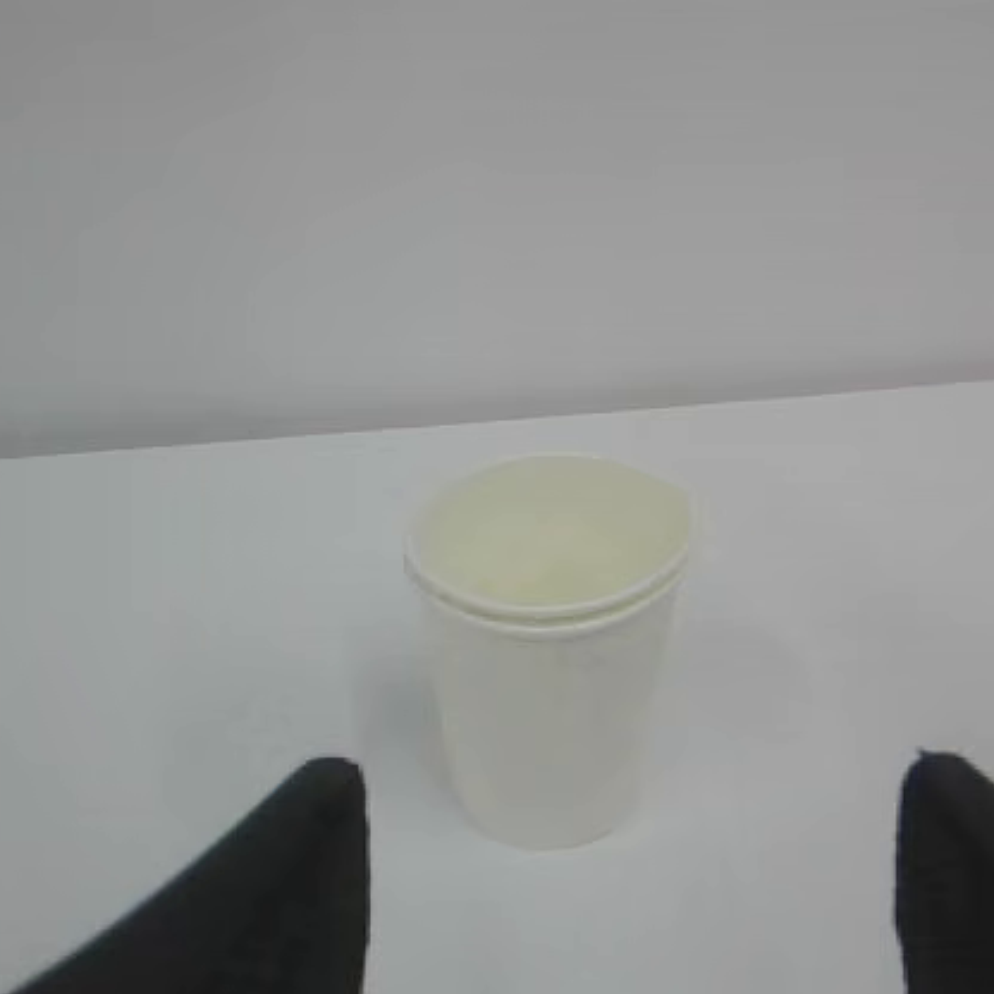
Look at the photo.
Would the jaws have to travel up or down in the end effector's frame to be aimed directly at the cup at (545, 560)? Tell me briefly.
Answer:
Move the gripper down.
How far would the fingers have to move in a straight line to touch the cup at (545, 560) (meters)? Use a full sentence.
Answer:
The gap from the gripper tips to the cup at (545, 560) is around 0.201 m.
